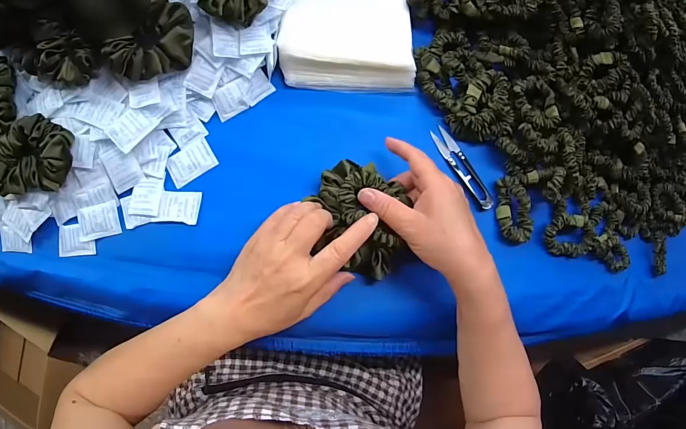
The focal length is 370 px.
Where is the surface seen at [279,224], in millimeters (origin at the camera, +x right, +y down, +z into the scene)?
(-51, 9, 299)

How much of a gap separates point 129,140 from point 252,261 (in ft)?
0.543

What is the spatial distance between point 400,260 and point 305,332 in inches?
4.64

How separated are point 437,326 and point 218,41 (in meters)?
0.383

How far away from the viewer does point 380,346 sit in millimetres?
381

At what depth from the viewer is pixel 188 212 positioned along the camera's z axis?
327 millimetres

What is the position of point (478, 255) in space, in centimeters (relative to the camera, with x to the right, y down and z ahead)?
(10.9, 3.4, 28.3)

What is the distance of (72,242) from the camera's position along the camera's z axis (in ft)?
0.985

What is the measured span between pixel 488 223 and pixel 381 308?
147mm

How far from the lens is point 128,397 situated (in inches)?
10.30

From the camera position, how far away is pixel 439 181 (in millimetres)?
300

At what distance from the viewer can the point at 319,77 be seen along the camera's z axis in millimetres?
368

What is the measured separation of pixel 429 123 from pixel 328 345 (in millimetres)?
261

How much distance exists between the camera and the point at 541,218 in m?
0.385

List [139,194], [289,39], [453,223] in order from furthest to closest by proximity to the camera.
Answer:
[289,39] > [139,194] > [453,223]

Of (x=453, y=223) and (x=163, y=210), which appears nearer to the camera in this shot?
(x=453, y=223)

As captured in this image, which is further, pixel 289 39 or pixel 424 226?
pixel 289 39

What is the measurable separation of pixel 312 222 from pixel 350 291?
0.092 metres

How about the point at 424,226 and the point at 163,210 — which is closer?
the point at 424,226

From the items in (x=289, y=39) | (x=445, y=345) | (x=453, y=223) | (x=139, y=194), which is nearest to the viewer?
(x=453, y=223)

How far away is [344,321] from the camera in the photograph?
1.180ft

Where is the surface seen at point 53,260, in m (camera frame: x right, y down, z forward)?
(-0.303, 0.056, 0.300)

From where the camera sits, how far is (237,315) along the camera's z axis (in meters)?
0.279
